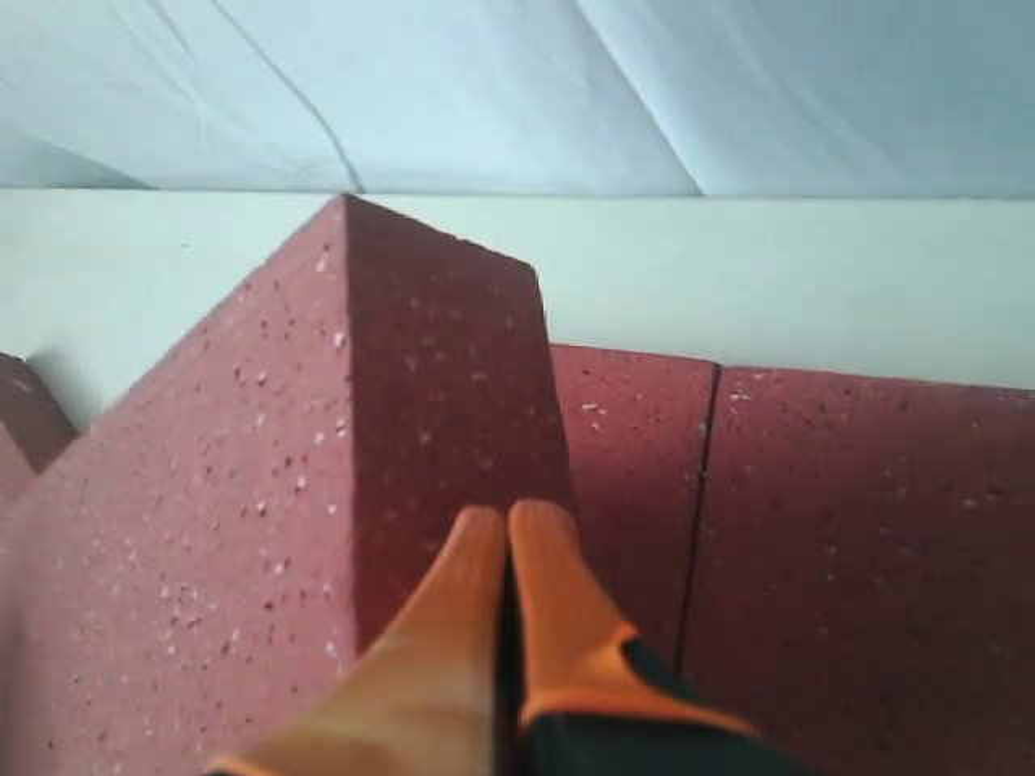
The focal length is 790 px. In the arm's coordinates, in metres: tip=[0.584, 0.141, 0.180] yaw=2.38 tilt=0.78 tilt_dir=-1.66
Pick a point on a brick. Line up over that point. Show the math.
Brick: at (864, 590)
Where the gripper would land: (764, 554)
Offset right in the image ≈ 0.027 m
Offset up in the image ≈ -0.010 m
Image right, in the arm's axes = (cos(yaw), sin(yaw)) = (cos(2.38), sin(2.38)) = (-0.724, 0.690)
Image up, in the arm's axes = (-sin(yaw), cos(yaw)) = (-0.690, -0.724)
Move = offset right × image right + offset up × image up = 0.027 × (-0.724, 0.690) + (-0.010) × (-0.690, -0.724) = (-0.013, 0.026) m
Goal = tip + move = (0.584, 0.141) + (-0.013, 0.026) = (0.571, 0.167) m
Length of the move = √((-0.013)² + 0.026²) = 0.029 m
Already lined up (within 0.02 m)? 0.029 ≥ 0.02, so no
